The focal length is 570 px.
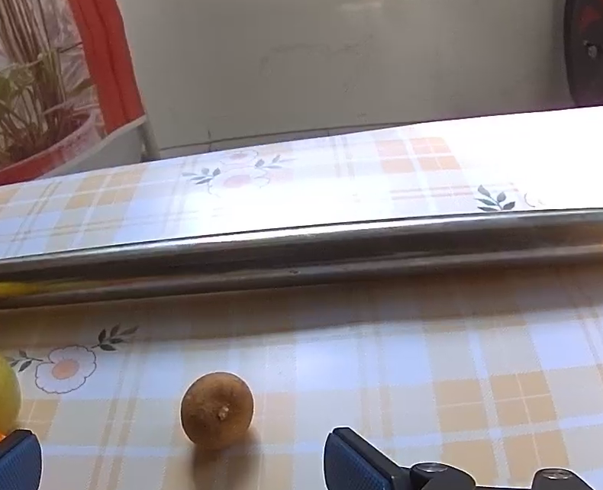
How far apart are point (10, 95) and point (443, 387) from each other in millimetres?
971

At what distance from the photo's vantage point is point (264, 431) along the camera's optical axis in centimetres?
21.2

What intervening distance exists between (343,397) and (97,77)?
99.9 cm

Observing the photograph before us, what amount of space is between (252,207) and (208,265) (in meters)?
0.078

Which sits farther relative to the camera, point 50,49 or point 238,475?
point 50,49

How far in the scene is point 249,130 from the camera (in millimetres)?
1414

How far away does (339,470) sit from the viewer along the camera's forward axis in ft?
0.399

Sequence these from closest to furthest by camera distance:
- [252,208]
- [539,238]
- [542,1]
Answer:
[539,238] → [252,208] → [542,1]

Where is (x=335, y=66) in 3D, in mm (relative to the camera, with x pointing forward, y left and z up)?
(1329, -93, 427)

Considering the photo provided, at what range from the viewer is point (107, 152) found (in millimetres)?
1126

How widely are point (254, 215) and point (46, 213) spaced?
0.150 m

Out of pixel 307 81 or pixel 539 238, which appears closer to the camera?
pixel 539 238

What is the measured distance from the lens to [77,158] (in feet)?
3.503

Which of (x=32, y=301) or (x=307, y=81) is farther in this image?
(x=307, y=81)

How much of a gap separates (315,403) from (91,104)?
99.5cm

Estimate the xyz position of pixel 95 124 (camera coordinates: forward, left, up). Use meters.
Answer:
(1.074, 0.404, 0.250)

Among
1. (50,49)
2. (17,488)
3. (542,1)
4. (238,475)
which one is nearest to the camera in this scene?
(17,488)

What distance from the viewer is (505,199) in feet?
1.042

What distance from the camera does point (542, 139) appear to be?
14.70 inches

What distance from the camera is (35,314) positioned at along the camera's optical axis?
277 millimetres

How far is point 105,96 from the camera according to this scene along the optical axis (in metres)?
1.074

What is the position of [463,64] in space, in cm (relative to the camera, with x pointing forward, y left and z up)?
(133.2, -41.5, 44.7)

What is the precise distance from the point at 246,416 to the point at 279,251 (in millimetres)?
85
